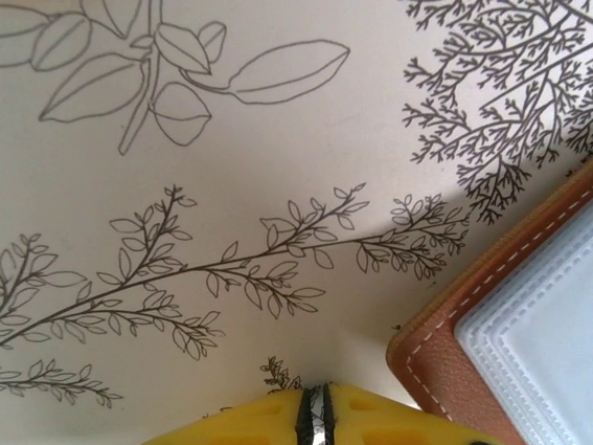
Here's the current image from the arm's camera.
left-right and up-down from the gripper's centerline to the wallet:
Right by 4 cm, up by 2 cm
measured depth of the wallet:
8 cm
